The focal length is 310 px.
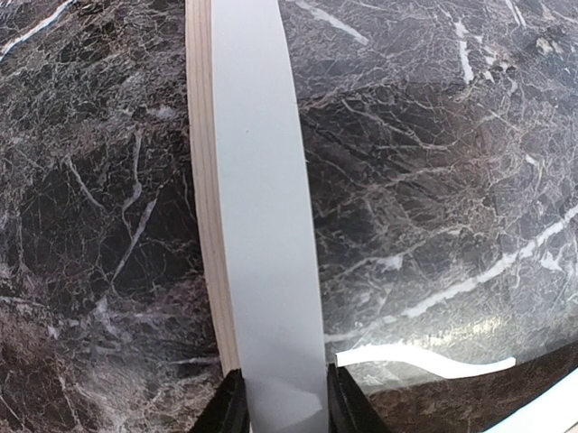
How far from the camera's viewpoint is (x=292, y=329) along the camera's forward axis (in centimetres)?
8.6

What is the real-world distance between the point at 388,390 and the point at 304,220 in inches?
3.83

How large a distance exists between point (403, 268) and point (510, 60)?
0.429 feet

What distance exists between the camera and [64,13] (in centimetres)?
13.3

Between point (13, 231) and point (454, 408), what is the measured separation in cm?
26.1

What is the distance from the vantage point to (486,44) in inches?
4.84

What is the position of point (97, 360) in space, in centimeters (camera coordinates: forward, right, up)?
(13.0, -9.6, -7.4)

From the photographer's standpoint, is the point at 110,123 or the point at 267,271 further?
the point at 110,123

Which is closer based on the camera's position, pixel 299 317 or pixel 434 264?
pixel 299 317

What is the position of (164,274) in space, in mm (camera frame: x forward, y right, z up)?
(128, -51, -25)

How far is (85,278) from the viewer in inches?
5.13

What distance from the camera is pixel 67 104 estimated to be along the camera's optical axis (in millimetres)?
132

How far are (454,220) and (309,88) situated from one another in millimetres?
87

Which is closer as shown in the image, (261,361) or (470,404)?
(261,361)

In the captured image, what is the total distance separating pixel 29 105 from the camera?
13.3cm

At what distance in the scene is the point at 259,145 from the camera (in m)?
0.088

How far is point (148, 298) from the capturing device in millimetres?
129

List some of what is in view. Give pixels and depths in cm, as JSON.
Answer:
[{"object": "wooden rail", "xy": [200, 180], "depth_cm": 12.6}]
